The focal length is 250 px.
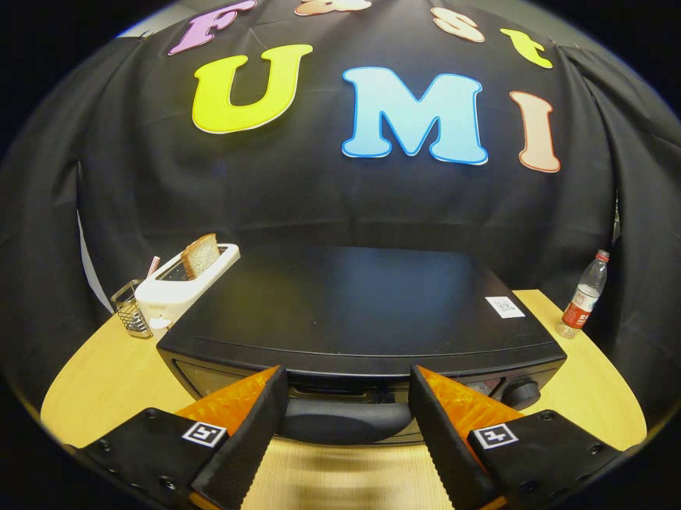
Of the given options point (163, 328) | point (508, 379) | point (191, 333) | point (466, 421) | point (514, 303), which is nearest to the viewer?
point (466, 421)

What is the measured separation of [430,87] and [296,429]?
71.2cm

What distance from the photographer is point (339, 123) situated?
0.48 m

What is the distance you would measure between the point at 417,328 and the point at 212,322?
0.16 m

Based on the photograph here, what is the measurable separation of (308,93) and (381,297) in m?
0.54

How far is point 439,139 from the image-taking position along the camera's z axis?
493mm

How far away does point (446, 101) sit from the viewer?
45.4cm

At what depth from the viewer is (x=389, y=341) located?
15.9 centimetres

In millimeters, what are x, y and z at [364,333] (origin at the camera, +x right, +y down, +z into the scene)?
(17, 63, 169)

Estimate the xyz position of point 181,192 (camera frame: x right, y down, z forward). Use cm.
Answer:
(-39.7, -18.3, 51.6)

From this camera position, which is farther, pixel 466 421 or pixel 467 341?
pixel 467 341

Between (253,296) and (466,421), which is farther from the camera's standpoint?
(253,296)

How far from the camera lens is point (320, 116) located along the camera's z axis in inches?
18.77

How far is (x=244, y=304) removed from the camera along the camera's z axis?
0.664 ft

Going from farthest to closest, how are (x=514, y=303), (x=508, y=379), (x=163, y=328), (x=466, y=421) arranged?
(x=163, y=328) → (x=514, y=303) → (x=508, y=379) → (x=466, y=421)

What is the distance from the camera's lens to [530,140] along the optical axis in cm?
46.8

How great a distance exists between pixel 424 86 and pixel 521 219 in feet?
1.57

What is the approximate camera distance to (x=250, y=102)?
451 mm

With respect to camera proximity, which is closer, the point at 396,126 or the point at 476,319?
the point at 476,319

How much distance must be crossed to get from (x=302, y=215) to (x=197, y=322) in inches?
16.36

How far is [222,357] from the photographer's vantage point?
14.0cm

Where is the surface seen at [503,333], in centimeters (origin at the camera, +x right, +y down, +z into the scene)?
(12.6, 6.9, 15.7)

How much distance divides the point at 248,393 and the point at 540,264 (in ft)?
2.75
